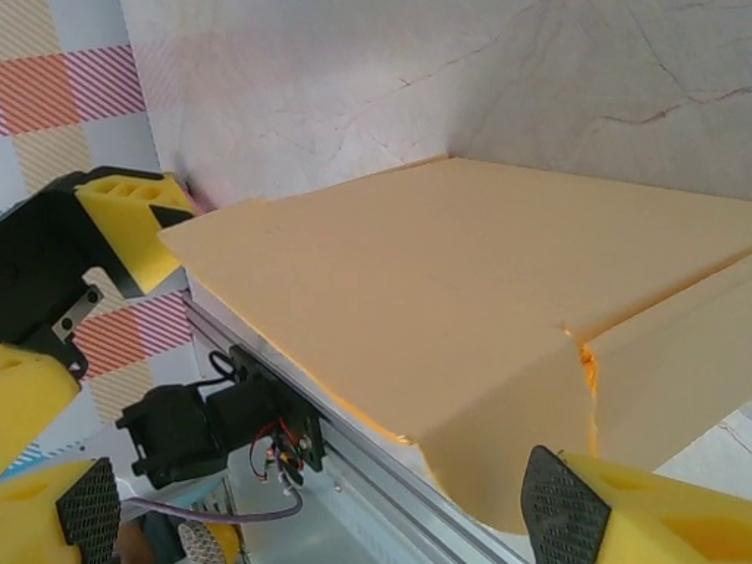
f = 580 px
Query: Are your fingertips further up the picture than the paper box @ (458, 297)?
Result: no
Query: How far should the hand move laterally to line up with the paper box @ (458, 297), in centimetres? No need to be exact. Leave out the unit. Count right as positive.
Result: 3
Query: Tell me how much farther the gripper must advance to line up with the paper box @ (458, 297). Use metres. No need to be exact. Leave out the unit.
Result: 0.05
